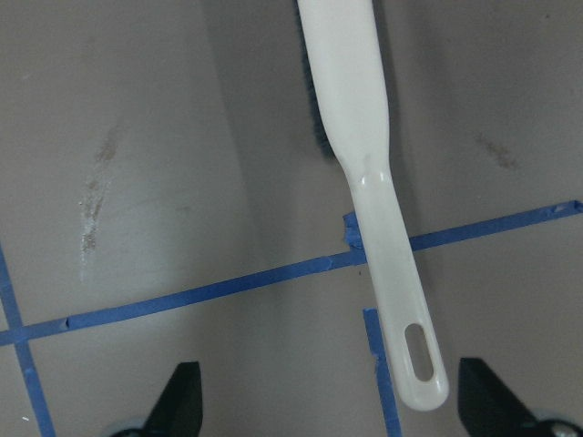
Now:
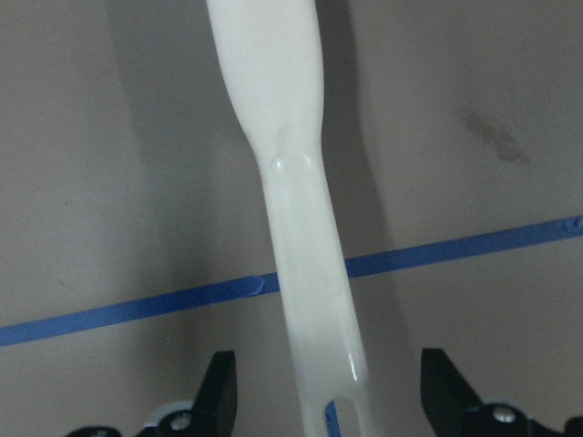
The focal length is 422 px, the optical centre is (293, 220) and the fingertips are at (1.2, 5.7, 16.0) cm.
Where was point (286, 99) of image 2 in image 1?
[367, 136]
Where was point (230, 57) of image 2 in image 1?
[329, 107]
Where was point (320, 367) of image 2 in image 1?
[399, 308]
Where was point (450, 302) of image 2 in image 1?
[469, 270]
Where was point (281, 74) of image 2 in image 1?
[364, 119]
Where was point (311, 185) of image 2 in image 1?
[386, 193]
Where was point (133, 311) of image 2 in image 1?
[230, 288]
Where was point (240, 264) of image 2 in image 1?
[314, 248]
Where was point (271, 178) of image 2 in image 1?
[359, 189]
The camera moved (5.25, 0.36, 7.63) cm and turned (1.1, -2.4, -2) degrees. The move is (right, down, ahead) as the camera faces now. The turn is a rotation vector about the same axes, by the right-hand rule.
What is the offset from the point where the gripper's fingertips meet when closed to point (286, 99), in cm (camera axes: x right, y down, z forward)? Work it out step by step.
Same point in image 1: (367, 136)
Lens distortion: small
Corrected for the turn = (367, 136) rotated by (-1.1, 2.4, 2) degrees = (388, 147)
Shift in x = 388 - 286 = 102 px
Pixels from centre = 388 - 293 = 95 px
Depth = (focal length * move right - pixels from centre * move ahead) / shift = (422 * 5.25 - 95 * 7.63) / 102 = (2215.5 - 724.85) / 102 = 1490.65 / 102 = 14.6 cm
Right of the camera = (x - centre x) * depth / focal length = (286 - 293) * 14.6 / 422 = -0.2 cm
Down from the camera = (y - centre y) * depth / focal length = (99 - 220) * 14.6 / 422 = -4.2 cm
Offset = (right, down, depth) - fingertips = (-0.2, -4.2, 14.6) - (1.2, 5.7, 16.0) = (-1.4, -9.9, -1.4) cm
Between the fingers? no
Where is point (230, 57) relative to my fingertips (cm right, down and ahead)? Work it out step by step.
Same point in image 1: (329, 107)
Lens distortion: small
Corrected for the turn = (329, 107) rotated by (-1.1, 2.4, 2) degrees = (350, 117)
Shift in x = 350 - 230 = 120 px
Pixels from centre = 350 - 293 = 57 px
Depth = (focal length * move right - pixels from centre * move ahead) / shift = (422 * 5.25 - 57 * 7.63) / 120 = (2215.5 - 434.91) / 120 = 1780.59 / 120 = 14.8 cm
Right of the camera = (x - centre x) * depth / focal length = (230 - 293) * 14.8 / 422 = -2.2 cm
Down from the camera = (y - centre y) * depth / focal length = (57 - 220) * 14.8 / 422 = -5.7 cm
Offset = (right, down, depth) - fingertips = (-2.2, -5.7, 14.8) - (1.2, 5.7, 16.0) = (-3.4, -11.4, -1.2) cm
Between the fingers? no
